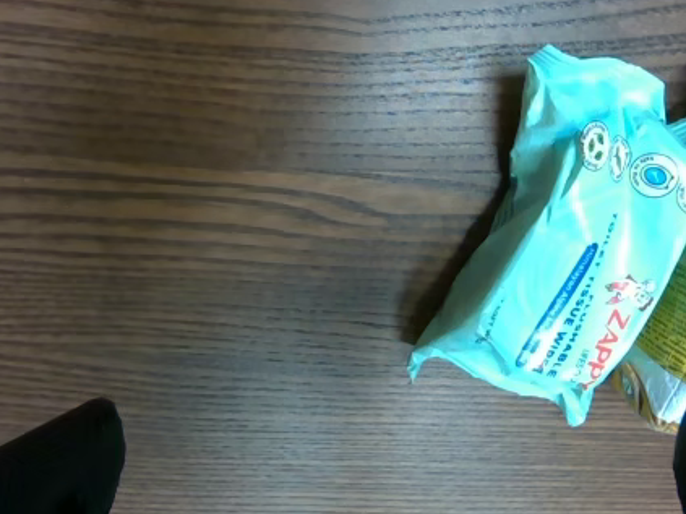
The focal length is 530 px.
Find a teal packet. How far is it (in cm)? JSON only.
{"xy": [617, 174], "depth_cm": 15.9}
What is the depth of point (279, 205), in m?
0.187
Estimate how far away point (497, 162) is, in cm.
19.0
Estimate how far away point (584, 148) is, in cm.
15.6
